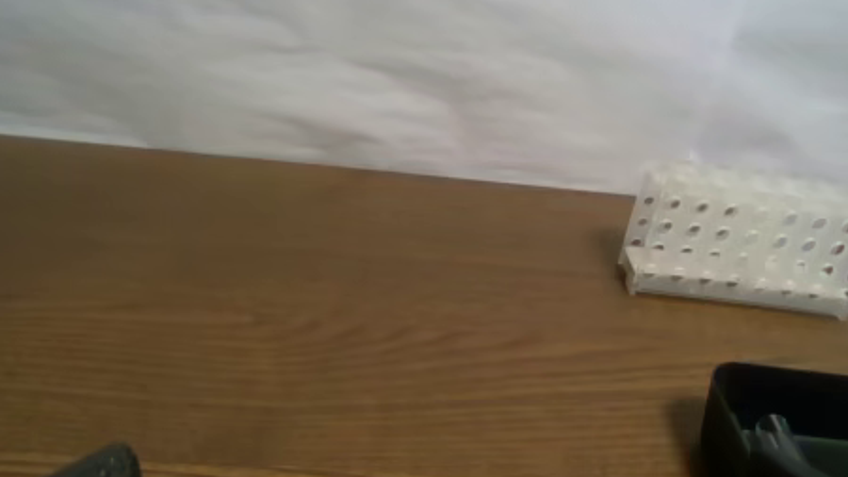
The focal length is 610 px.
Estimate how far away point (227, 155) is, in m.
0.62
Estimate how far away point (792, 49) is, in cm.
57.4
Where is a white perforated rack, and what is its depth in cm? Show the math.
Position in the image: (743, 238)
Edge pixels: (751, 305), (766, 176)
Size in the image = sqrt((766 - 751)^2 + (305 - 176)^2) = 130 px
Physical size ≈ 10.3 cm
Depth = focal length * physical size / size in the image = 610 * 10.3 / 130 = 48.3 cm
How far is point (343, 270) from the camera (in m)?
0.47
